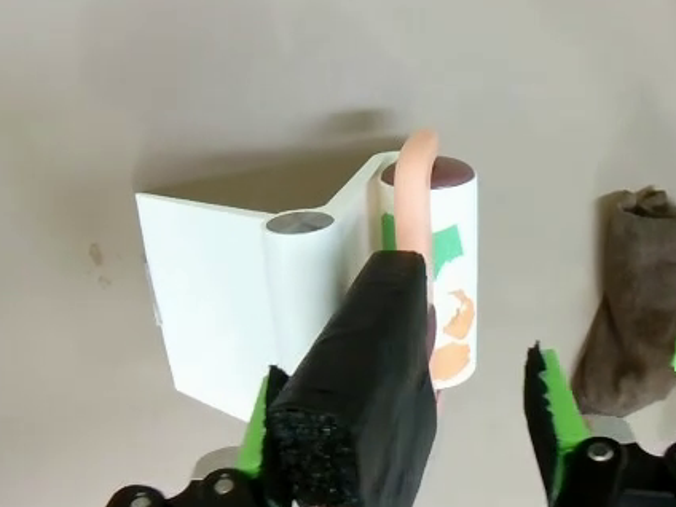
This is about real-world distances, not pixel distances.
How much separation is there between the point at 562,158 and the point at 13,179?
11.42 inches

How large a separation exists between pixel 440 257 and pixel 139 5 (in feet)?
0.551

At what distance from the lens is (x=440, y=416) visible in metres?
0.351

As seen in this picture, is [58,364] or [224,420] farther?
[224,420]

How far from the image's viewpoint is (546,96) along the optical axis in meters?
0.299

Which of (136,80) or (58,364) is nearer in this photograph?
(136,80)

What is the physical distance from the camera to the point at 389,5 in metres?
0.254

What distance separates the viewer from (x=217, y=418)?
0.301 metres

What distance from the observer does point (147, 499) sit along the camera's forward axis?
0.345 feet

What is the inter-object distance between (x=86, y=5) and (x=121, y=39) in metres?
0.022

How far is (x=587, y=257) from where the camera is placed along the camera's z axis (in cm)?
34.9

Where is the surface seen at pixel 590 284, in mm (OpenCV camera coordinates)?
(168, 21, 359)

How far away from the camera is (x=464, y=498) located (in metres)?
0.391

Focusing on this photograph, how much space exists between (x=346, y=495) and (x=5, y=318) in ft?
0.668

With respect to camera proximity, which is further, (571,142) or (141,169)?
(571,142)

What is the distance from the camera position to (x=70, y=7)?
0.211 metres

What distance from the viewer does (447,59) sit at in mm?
273

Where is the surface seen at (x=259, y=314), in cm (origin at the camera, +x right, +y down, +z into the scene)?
(-3.1, 2.4, 22.1)

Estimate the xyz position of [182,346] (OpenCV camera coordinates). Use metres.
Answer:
(-0.074, 0.044, 0.266)

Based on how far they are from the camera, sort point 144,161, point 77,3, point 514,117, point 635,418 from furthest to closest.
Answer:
point 635,418, point 514,117, point 144,161, point 77,3

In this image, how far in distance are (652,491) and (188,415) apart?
248 mm

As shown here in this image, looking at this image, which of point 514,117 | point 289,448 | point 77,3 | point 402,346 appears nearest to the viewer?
point 289,448

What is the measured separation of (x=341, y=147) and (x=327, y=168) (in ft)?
0.040
